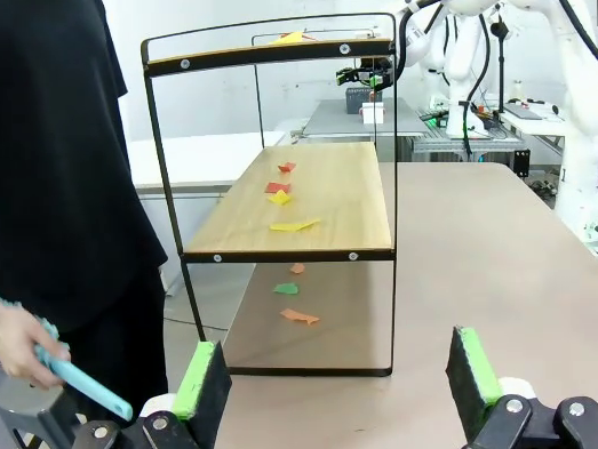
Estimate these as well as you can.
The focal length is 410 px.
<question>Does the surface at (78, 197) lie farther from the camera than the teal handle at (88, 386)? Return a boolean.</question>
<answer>true</answer>
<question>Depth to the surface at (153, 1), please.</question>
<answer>2.23 meters</answer>
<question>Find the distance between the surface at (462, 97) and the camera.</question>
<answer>1.98 meters</answer>
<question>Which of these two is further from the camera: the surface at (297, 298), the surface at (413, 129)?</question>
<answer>the surface at (413, 129)</answer>
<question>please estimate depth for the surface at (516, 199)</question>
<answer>0.84 meters</answer>
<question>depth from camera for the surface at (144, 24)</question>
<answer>2.18 meters</answer>
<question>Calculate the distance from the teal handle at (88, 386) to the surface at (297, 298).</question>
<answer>0.31 meters</answer>
